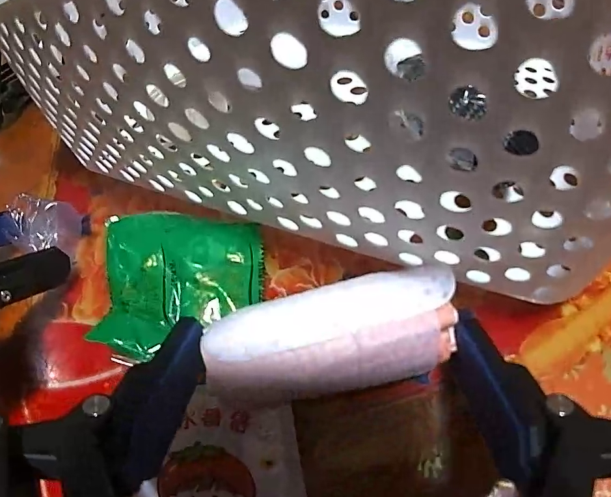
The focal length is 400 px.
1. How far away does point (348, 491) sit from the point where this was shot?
10.8 cm
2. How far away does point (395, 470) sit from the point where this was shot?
10.9 cm
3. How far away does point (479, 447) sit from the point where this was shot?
10.7 cm
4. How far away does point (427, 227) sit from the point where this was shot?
10.7 cm
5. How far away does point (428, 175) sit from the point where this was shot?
8.9 cm
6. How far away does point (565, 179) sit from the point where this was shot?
7.1 cm
